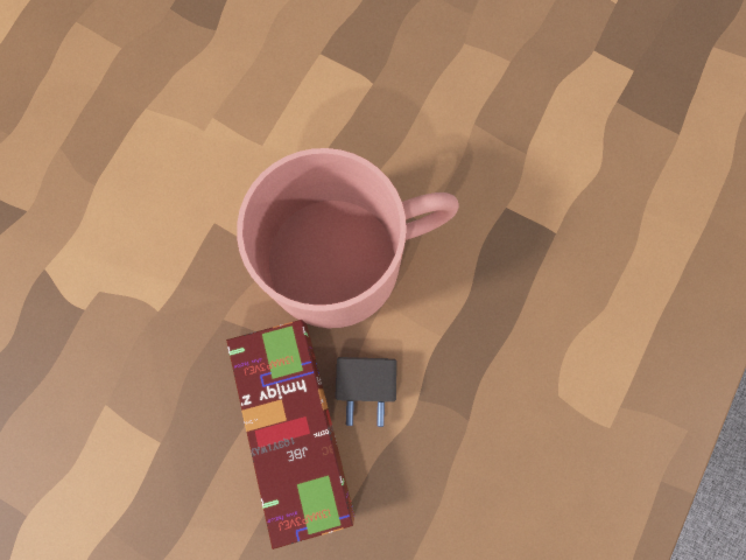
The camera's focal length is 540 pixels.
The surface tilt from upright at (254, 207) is 0 deg.
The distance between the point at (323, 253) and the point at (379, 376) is 3.5 inches.
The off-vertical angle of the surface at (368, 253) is 90 deg.
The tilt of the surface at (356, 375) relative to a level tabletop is 0 deg.
